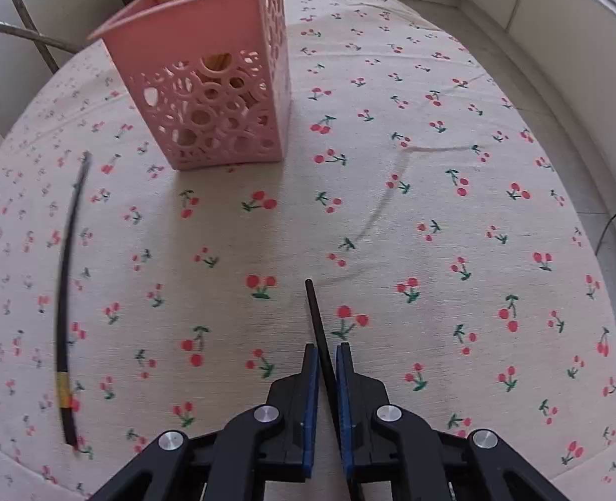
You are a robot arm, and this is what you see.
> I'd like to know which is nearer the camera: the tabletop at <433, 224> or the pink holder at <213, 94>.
That would be the pink holder.
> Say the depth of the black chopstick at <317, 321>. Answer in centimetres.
13.0 cm, roughly.
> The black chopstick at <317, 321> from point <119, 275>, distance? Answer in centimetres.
Roughly 11.1 cm.
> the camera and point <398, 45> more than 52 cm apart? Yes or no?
No
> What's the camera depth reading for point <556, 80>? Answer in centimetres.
Point <556, 80> sits about 48.1 cm away.
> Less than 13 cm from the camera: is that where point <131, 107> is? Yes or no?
No
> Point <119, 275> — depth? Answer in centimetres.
Looks like 14.6 cm.
